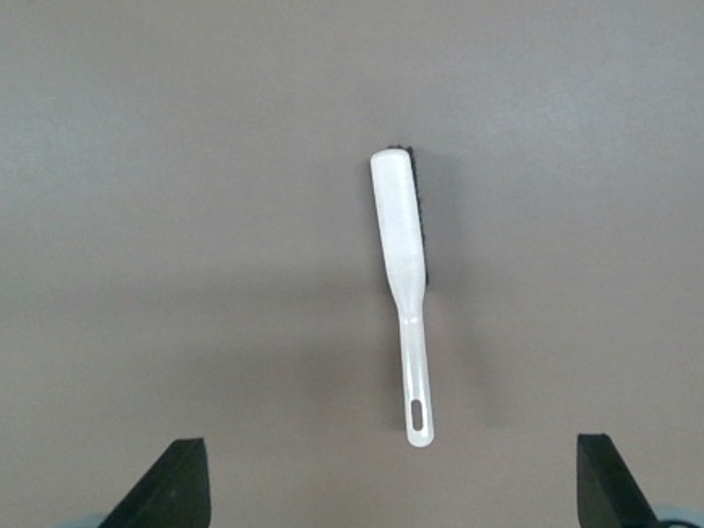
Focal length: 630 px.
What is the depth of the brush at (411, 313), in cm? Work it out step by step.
Real size: about 28.6 cm
Opposite edges: (389, 149), (429, 445)
Apparent size = sqrt((429 - 389)^2 + (445 - 149)^2) = 299 px
Depth = focal length * real size / apparent size = 630 * 28.6 / 299 = 60.3 cm
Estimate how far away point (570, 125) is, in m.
0.623
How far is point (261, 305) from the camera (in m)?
0.655
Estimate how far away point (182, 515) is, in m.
0.133
